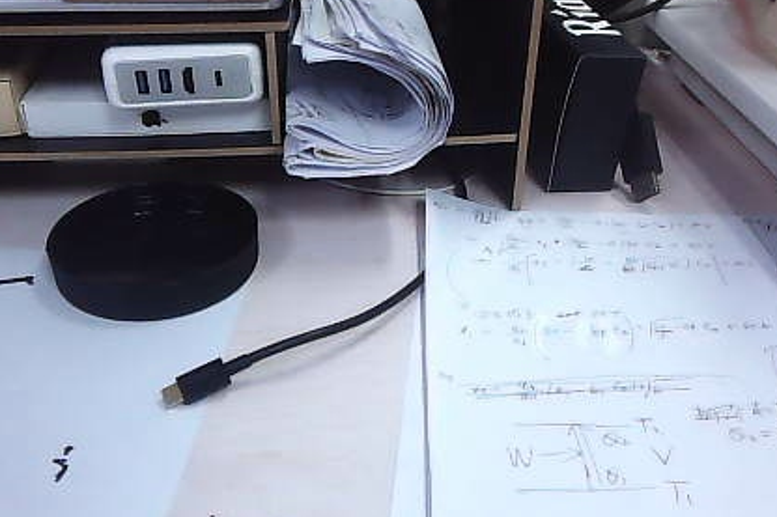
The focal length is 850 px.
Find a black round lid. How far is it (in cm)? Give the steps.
Location: (150, 249)
Edge pixels: (47, 251), (256, 251)
Size in pixels = 256 - 47 = 209 px
Physical size ~ 9.7 cm
Depth = focal length * physical size / size in pixels = 850 * 9.7 / 209 = 39.4 cm
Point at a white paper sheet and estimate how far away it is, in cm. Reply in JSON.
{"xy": [677, 430], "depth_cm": 31.5}
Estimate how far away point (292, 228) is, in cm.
44.4
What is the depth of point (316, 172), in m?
0.407
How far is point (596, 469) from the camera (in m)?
0.299
